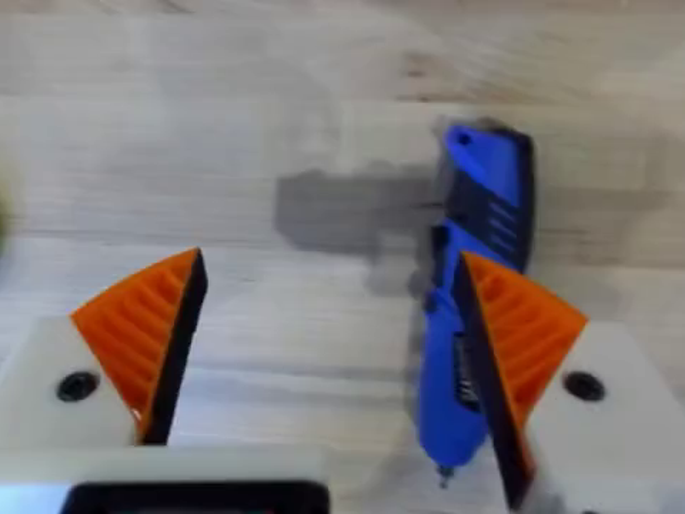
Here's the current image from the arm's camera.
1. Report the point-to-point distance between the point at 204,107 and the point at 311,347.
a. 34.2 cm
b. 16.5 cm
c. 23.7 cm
b
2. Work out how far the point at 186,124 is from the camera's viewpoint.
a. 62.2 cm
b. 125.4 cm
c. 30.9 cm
c
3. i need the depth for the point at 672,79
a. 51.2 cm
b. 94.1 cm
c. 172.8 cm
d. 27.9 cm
d
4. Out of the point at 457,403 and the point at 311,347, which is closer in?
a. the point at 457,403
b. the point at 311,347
a
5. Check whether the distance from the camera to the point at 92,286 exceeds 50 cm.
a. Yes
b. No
b
